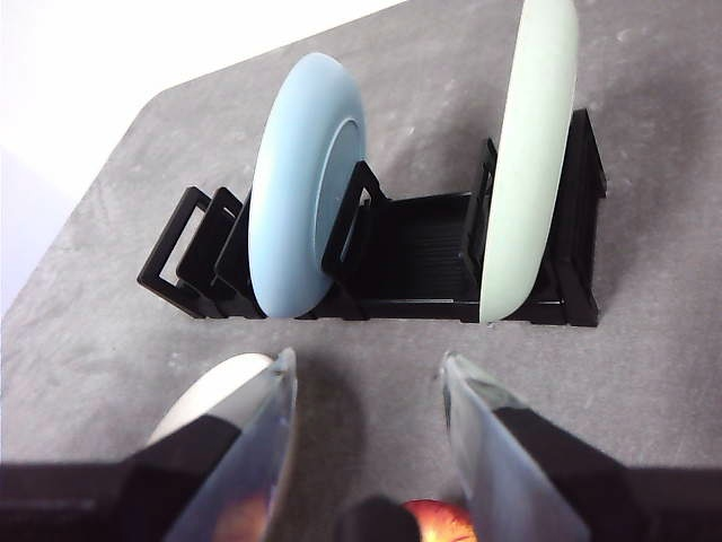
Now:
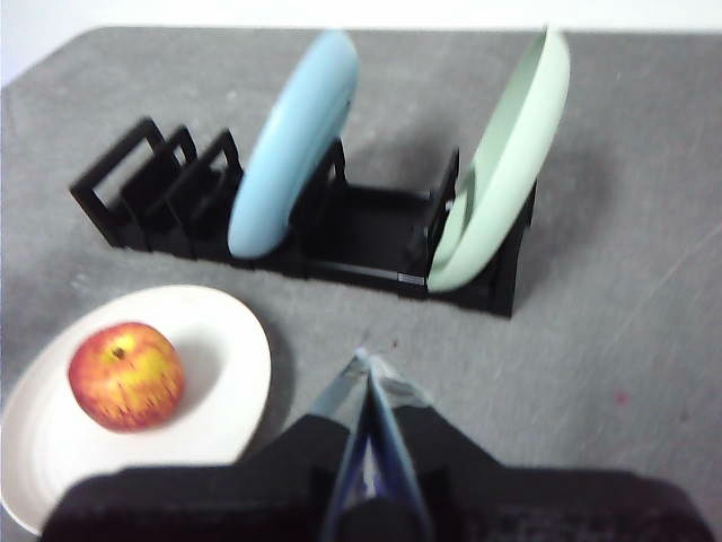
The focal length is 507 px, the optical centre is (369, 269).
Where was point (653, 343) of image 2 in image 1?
out of view
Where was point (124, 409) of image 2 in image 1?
hidden
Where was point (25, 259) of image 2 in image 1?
[131, 345]
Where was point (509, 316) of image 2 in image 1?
[594, 324]
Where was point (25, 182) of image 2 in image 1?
[122, 268]
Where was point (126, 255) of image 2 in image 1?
[208, 325]
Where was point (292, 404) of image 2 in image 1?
[371, 466]
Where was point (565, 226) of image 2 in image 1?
[650, 187]
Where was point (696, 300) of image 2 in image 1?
out of view
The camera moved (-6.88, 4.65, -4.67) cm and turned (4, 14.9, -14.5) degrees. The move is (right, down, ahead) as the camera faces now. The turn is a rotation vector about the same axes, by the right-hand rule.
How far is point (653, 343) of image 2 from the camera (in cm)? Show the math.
Match in image 1: out of view, so can't triangulate
Estimated depth ≈ 36.7 cm
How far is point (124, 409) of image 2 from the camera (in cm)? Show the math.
Match in image 1: hidden, so can't triangulate
Estimated depth ≈ 33.6 cm
